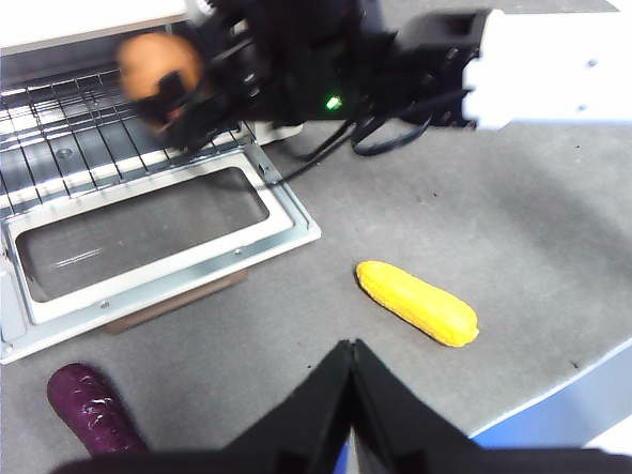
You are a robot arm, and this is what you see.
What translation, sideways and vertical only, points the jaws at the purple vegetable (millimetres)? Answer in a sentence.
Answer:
Slide 209 millimeters left and 164 millimeters down.
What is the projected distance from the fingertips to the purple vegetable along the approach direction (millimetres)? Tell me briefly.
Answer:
211 millimeters more.
